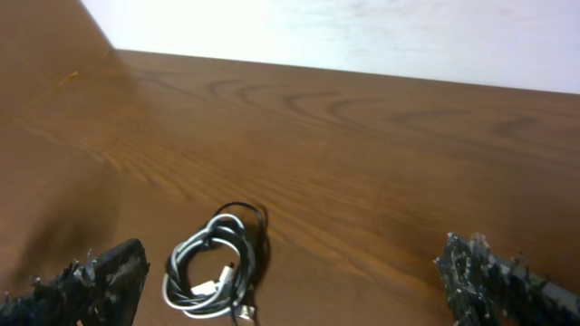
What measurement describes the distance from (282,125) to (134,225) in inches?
10.68

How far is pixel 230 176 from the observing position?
0.444m

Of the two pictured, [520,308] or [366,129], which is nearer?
[520,308]

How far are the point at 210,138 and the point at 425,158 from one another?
1.123 ft

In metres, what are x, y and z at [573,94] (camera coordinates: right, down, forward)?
(0.384, -0.090, 0.391)

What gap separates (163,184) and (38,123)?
0.493m

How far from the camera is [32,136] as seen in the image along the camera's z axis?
67.6 cm

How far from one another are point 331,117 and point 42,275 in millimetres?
479

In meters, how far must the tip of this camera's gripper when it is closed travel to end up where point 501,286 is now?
0.057

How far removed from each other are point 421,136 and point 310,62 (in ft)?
0.882

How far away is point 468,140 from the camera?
15.07 inches

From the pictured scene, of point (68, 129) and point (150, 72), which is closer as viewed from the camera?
point (68, 129)

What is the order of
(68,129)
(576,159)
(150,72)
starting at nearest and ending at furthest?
(576,159) < (68,129) < (150,72)

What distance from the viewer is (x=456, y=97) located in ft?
1.438

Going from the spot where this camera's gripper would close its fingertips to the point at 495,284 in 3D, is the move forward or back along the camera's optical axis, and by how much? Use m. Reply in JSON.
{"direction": "back", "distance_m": 0.026}

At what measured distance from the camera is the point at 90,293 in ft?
0.236

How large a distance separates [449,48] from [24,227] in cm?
72.8

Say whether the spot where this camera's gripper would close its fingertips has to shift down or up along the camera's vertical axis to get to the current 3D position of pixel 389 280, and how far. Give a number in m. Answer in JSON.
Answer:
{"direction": "down", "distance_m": 0.086}

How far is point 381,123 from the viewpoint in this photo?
17.32 inches

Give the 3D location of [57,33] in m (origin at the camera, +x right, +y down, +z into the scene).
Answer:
(-0.621, -0.348, 0.788)

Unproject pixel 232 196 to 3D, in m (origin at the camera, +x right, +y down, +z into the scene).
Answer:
(-0.078, 0.049, 0.418)

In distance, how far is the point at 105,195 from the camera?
482 millimetres

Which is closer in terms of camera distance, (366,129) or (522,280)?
(522,280)

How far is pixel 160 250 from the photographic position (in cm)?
38.7

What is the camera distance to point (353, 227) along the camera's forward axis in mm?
344

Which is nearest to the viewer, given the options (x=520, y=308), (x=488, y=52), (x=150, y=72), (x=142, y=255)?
(x=520, y=308)

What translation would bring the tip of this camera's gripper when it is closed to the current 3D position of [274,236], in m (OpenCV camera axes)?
(-0.016, 0.057, 0.266)
